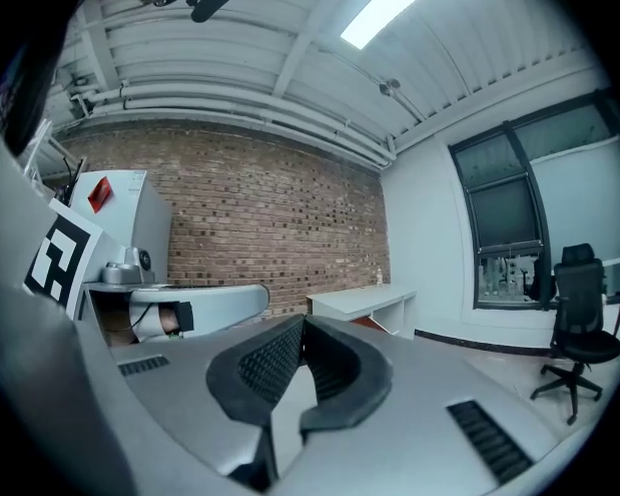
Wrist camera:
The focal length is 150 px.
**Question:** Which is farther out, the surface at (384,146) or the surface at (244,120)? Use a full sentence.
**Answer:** When the surface at (384,146) and the surface at (244,120) are compared by camera distance, the farther is the surface at (384,146).

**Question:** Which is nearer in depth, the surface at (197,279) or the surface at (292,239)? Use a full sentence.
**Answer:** Depth-wise, of the surface at (197,279) and the surface at (292,239), the nearer is the surface at (197,279).

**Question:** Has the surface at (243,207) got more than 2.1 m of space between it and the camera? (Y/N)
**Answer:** N

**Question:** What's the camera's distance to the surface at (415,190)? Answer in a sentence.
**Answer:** The camera's distance to the surface at (415,190) comes out to 1.78 m.

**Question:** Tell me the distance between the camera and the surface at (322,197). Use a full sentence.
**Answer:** The surface at (322,197) appears at a camera distance of 1.68 m.

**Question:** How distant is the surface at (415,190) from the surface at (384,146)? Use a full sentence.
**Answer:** Going straight from the surface at (384,146) to the surface at (415,190) covers 0.88 m.

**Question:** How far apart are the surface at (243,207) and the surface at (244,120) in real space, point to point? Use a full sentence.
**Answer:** The direct distance between the surface at (243,207) and the surface at (244,120) works out to 0.94 m.

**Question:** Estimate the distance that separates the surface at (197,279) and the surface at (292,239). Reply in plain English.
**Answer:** Straight-line distance, the surface at (197,279) to the surface at (292,239): 0.92 m.

